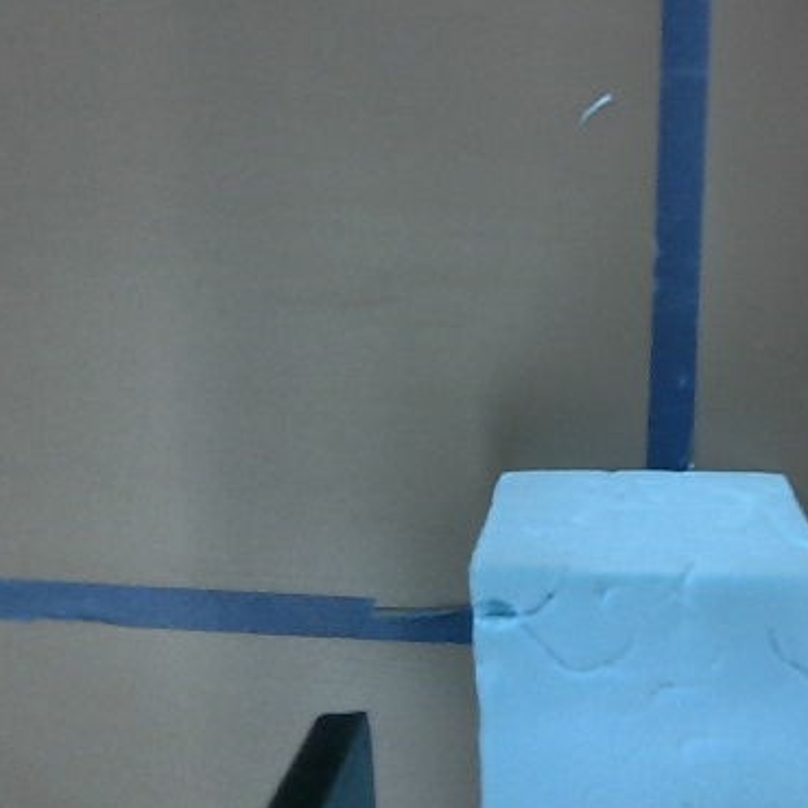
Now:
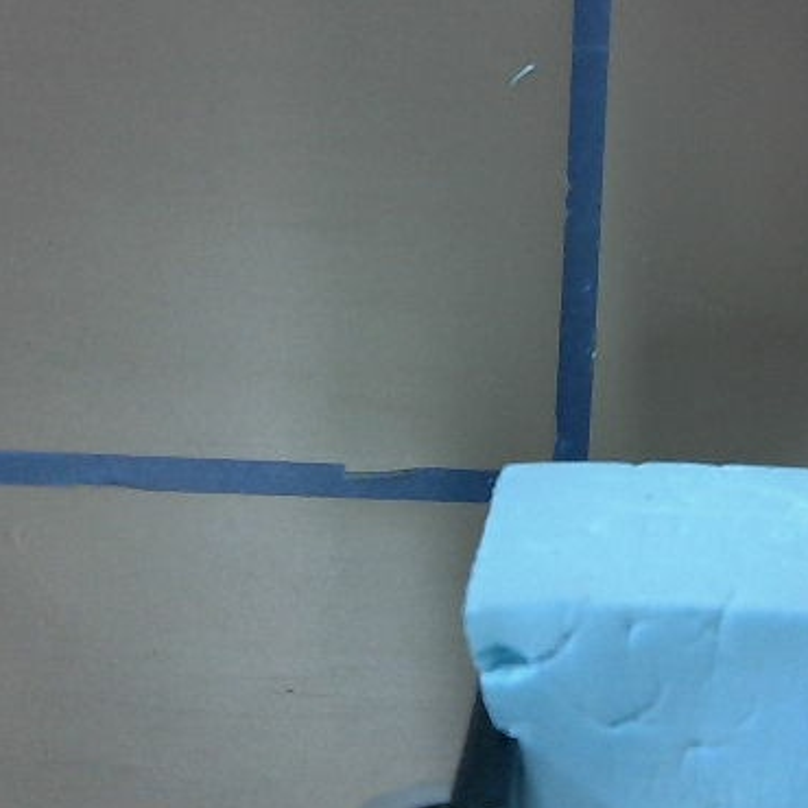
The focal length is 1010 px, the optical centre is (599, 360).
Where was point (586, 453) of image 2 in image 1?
hidden
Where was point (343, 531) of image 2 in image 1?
[375, 682]
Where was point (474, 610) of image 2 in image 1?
moved
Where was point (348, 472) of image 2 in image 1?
[379, 609]
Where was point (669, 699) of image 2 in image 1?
moved
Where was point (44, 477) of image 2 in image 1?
[2, 609]
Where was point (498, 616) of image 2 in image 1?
moved
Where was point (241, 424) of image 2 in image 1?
[244, 548]
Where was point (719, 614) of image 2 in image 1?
moved
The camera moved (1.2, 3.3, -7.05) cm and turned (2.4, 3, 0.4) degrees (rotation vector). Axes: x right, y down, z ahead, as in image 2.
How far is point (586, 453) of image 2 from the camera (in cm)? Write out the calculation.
Same point in image 1: hidden, so can't triangulate
Depth ≈ 29.1 cm
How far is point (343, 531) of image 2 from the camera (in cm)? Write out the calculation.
Same point in image 1: (375, 682)
Lens distortion: small
Corrected for the turn = (375, 682) rotated by (-2.4, -3, -0.4) degrees = (318, 736)
Parallax in y = 736 − 531 = 205 px
Pixels from centre = 736 − 360 = 376 px
Depth = (focal length × move down − pixels from centre × move ahead) / parallax = (1010 × 3.3 − 376 × (-7.05)) / 205 = (3333 − (-2650.8)) / 205 = 5983.8 / 205 = 29.2 cm
